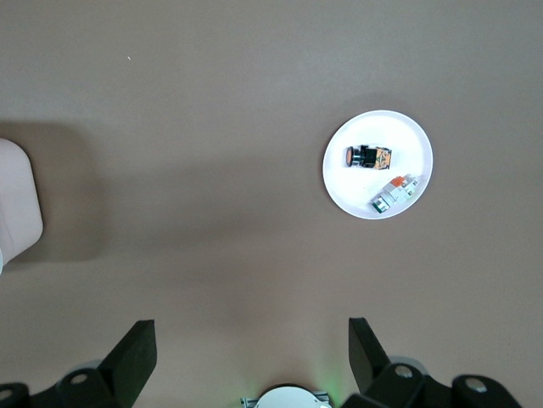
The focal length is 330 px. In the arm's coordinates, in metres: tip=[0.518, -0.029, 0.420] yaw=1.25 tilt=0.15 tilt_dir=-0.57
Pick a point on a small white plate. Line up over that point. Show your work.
Small white plate: pixel (351, 186)
Where the gripper would land: (273, 176)
Gap right in the picture ≈ 0.137 m
Gap up in the picture ≈ -0.019 m
Picture right, in the arm's axes = (cos(yaw), sin(yaw)) = (cos(1.25), sin(1.25)) = (0.315, 0.949)
Picture up, in the arm's axes = (-sin(yaw), cos(yaw)) = (-0.949, 0.315)
Move = gap right * picture right + gap up * picture up = 0.137 * (0.315, 0.949) + (-0.019) * (-0.949, 0.315) = (0.061, 0.124) m
Target = tip + move = (0.518, -0.029) + (0.061, 0.124) = (0.579, 0.095) m
Distance to move = sqrt(0.061^2 + 0.124^2) = 0.138 m
Lined up already (within 0.02 m)? 0.138 >= 0.02, so no
